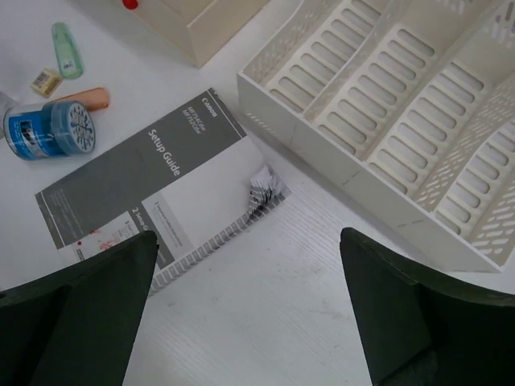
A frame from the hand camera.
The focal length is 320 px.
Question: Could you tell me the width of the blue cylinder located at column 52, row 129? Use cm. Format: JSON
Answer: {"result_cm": 6.0}

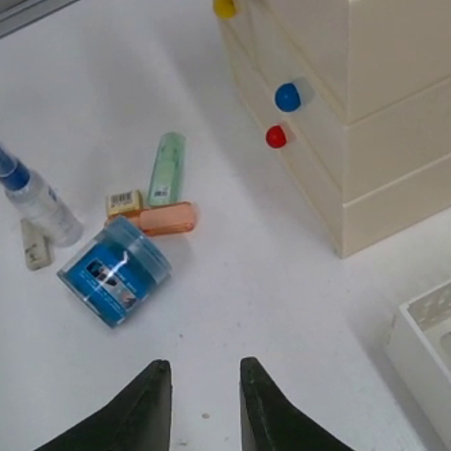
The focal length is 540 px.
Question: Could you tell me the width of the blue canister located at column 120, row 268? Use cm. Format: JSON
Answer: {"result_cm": 7.0}

